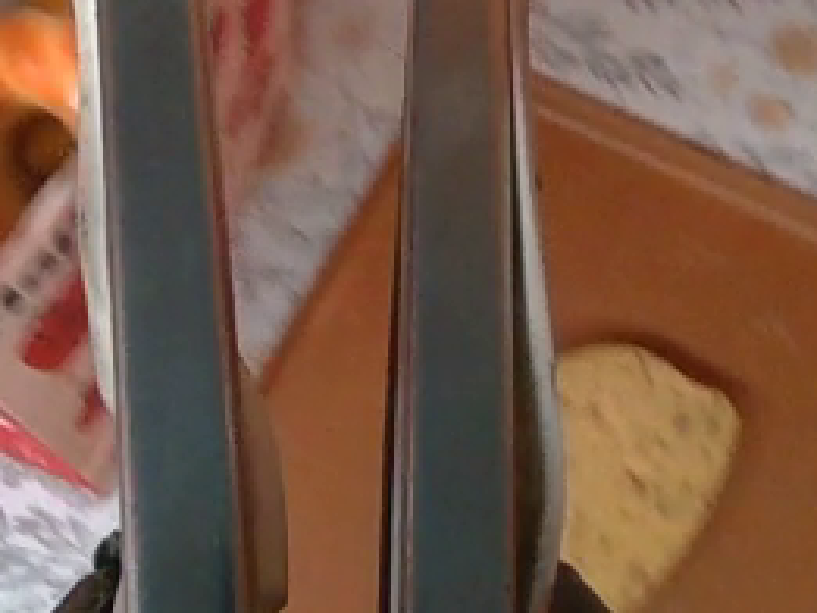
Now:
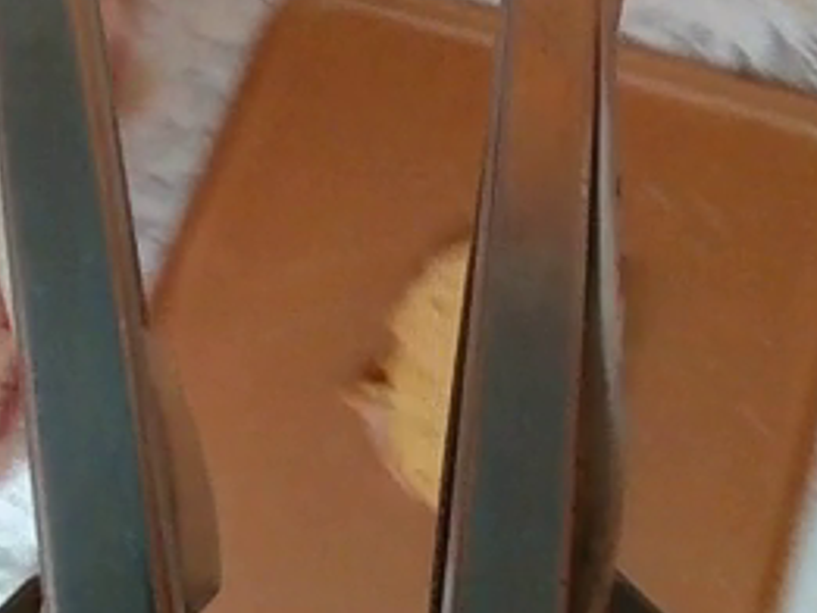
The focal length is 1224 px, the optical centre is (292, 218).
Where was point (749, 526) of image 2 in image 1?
out of view
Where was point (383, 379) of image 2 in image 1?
hidden
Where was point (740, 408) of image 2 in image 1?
out of view
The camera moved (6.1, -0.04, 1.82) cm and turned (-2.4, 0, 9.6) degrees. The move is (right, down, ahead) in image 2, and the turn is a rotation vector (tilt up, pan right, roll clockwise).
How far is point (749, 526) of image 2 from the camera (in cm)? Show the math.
Same point in image 1: out of view, so can't triangulate
Depth: about 45.9 cm
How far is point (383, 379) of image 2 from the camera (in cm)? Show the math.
Same point in image 1: hidden, so can't triangulate
Depth: about 49.5 cm
